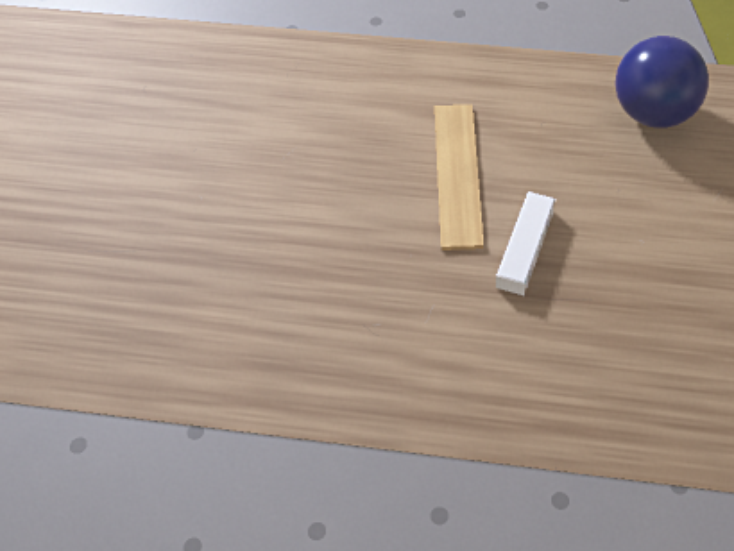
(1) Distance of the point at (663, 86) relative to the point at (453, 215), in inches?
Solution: 5
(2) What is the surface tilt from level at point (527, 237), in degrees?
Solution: 0
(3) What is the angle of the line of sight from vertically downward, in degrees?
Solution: 34
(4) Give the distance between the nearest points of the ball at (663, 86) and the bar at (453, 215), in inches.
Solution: 3
